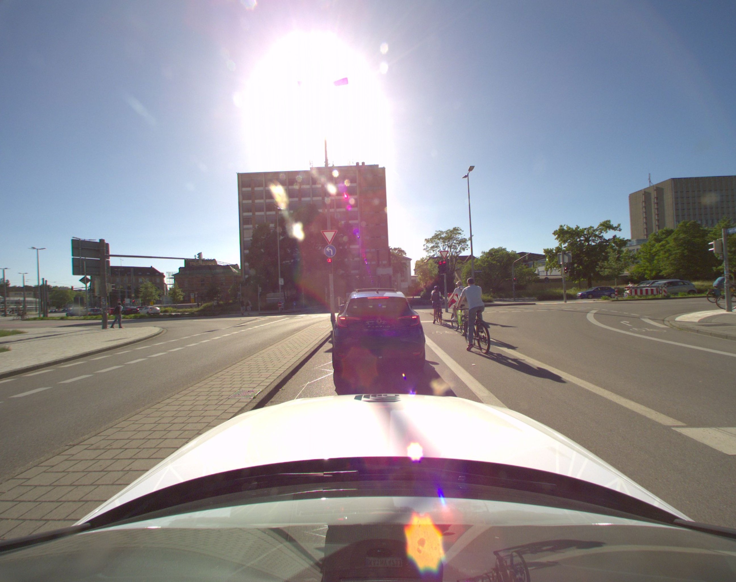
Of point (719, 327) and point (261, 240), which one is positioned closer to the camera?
point (719, 327)

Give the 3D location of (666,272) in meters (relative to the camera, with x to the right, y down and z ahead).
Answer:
(50.84, -2.86, 47.82)

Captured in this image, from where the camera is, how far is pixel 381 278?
6746 centimetres

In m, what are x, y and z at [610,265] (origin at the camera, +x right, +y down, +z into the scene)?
(31.39, -3.14, 36.50)

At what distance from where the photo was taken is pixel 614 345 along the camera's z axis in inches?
282

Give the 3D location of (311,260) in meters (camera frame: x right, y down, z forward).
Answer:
(-11.39, -5.30, 50.68)

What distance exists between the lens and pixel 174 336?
12316 millimetres

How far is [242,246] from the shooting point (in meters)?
79.3

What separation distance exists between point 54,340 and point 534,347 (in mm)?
20397

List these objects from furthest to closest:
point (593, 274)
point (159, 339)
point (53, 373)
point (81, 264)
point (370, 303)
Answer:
1. point (593, 274)
2. point (81, 264)
3. point (159, 339)
4. point (53, 373)
5. point (370, 303)

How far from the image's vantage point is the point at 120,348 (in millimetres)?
9799

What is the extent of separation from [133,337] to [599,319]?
821 inches

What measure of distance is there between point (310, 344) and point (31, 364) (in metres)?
7.30

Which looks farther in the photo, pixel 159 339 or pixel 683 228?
pixel 683 228

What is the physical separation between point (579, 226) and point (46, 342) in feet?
194

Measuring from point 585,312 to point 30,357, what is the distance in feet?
73.3

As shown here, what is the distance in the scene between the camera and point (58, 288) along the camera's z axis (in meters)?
55.2

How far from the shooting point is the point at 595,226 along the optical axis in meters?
47.0

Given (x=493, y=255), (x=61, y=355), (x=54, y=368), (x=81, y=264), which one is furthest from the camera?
(x=493, y=255)

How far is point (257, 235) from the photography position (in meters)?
51.1

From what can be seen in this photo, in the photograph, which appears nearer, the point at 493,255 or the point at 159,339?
the point at 159,339

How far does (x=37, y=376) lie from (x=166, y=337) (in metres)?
6.44

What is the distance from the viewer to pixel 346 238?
5478 cm
